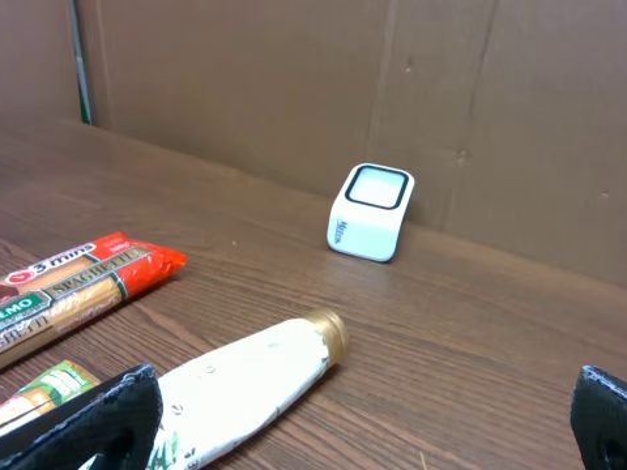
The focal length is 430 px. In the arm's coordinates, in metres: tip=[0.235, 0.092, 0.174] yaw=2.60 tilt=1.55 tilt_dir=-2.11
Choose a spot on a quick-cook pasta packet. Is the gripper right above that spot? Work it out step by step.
Quick-cook pasta packet: at (16, 312)
Where the gripper would land: below the image
Gap right in the image ≈ -0.247 m
Gap up in the image ≈ 0.188 m
Image right, in the arm's axes = (cos(yaw), sin(yaw)) = (cos(2.60), sin(2.60)) = (-0.857, 0.516)
Image up, in the arm's axes = (-sin(yaw), cos(yaw)) = (-0.516, -0.857)
Move = gap right × image right + gap up × image up = -0.247 × (-0.857, 0.516) + 0.188 × (-0.516, -0.857) = (0.115, -0.289) m
New position = tip + move = (0.235, 0.092) + (0.115, -0.289) = (0.350, -0.197) m
Length of the move = √(0.115² + (-0.289)²) = 0.311 m
Lined up (within 0.02 m)? 0.311 ≥ 0.02, so no
